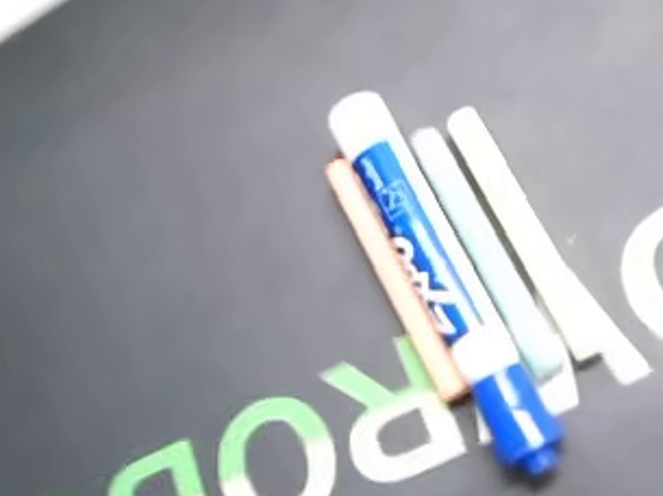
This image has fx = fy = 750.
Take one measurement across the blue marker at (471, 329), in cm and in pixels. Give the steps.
True size ≈ 12.1 cm
Edges: (352, 97), (545, 472)
Apparent size = √((545 − 352)² + (472 − 97)²) = 422 px
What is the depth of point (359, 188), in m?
0.228
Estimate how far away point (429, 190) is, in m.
0.219
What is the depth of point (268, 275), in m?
0.240
